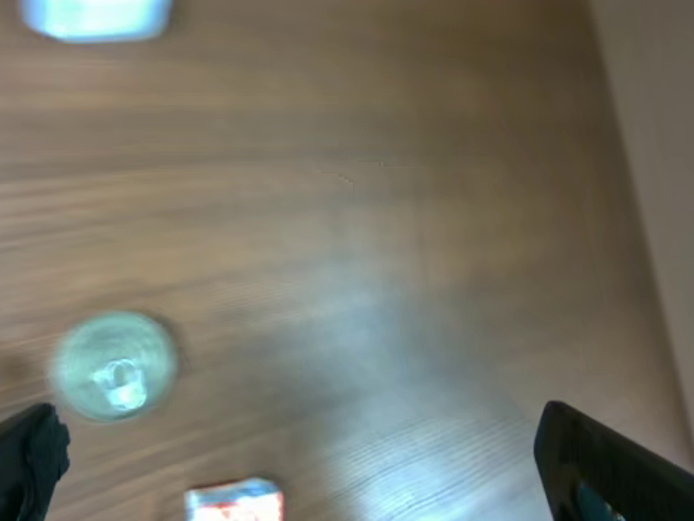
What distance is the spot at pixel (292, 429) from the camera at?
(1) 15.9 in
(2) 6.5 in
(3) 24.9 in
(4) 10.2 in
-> 1
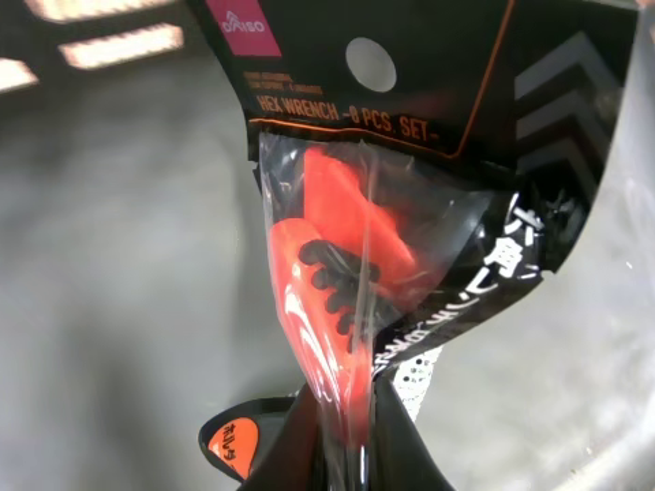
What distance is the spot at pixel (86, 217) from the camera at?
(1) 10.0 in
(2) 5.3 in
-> 2
